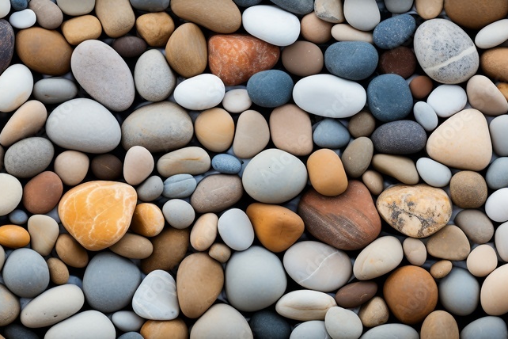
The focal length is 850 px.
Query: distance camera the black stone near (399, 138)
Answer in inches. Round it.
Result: About 18 in
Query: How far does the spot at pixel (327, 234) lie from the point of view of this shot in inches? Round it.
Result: About 19 in
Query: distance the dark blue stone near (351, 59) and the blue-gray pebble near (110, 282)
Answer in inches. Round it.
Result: About 7 in
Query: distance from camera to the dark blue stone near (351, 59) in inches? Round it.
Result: About 18 in
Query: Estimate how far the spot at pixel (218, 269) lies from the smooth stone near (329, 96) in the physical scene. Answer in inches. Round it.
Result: About 4 in
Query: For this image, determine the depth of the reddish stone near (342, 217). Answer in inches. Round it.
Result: About 19 in
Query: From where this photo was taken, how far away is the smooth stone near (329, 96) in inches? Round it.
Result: About 18 in
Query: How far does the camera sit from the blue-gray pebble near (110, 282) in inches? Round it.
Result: About 18 in
